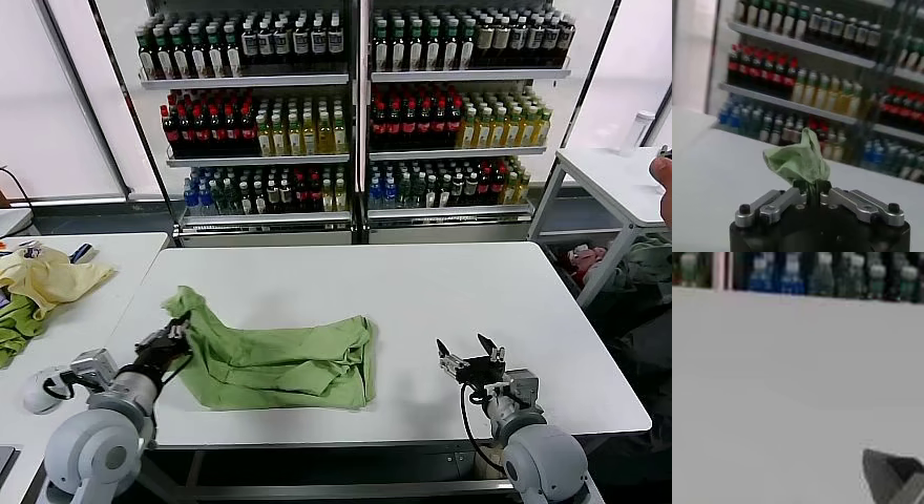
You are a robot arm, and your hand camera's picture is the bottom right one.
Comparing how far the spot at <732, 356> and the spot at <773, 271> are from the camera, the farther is the spot at <773, 271>.
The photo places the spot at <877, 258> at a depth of one hundred forty-six centimetres.
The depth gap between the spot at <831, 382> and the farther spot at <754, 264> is ninety-seven centimetres.
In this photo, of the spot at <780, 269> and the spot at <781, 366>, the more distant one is the spot at <780, 269>.
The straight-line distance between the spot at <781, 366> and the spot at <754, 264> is one hundred centimetres.
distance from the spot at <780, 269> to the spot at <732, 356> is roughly one hundred three centimetres
